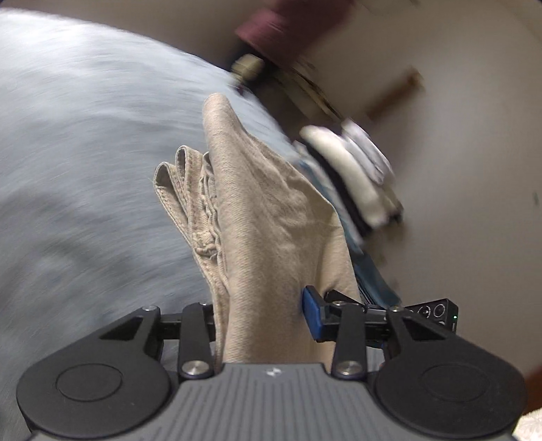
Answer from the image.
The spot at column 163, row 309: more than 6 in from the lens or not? Yep.
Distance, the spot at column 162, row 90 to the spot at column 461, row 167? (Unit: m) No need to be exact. 1.88 m.
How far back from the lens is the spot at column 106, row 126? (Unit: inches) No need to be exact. 13 in.
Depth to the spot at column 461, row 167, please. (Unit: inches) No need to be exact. 58 in.
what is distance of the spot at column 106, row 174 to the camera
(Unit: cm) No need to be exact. 29 cm.
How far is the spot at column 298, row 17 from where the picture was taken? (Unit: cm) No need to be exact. 93 cm.
